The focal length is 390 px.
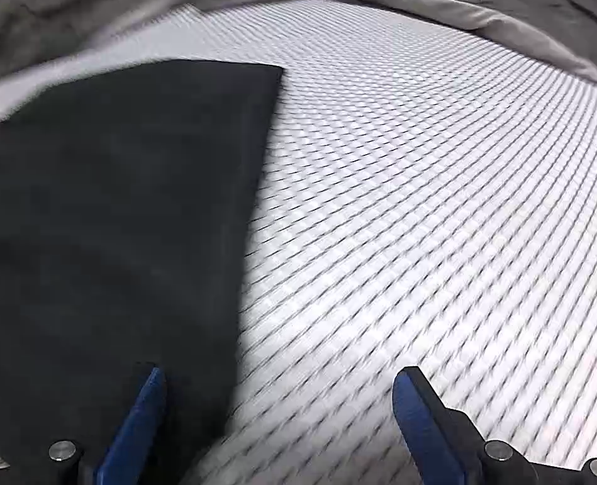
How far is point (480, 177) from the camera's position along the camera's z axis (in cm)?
21.2

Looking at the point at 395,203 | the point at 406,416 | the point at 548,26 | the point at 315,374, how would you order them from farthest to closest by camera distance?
1. the point at 548,26
2. the point at 395,203
3. the point at 315,374
4. the point at 406,416

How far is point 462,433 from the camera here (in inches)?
3.07

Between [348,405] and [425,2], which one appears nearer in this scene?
[348,405]

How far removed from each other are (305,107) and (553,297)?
200 millimetres

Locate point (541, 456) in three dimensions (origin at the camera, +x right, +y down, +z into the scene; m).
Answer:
(0.097, 0.080, 0.109)

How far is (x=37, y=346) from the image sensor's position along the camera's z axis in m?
0.132

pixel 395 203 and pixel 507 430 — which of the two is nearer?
pixel 507 430

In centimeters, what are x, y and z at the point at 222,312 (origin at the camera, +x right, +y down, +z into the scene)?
(-3.1, 2.9, 15.3)

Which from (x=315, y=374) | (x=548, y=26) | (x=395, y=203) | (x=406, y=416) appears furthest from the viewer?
(x=548, y=26)

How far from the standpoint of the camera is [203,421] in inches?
4.91

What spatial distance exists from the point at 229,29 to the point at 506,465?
1.494ft

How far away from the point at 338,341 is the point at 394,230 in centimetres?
6.7

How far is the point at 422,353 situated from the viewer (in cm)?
14.4

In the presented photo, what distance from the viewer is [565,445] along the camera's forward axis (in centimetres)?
11.0

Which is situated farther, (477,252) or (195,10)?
(195,10)

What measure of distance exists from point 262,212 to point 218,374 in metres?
0.088

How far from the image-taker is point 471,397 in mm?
130

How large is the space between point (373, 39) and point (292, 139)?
208 mm

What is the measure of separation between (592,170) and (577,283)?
0.124 meters

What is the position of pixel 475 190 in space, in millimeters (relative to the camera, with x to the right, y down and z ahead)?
(103, -32, 205)

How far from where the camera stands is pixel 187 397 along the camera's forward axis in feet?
0.421

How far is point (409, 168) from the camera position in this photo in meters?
0.217
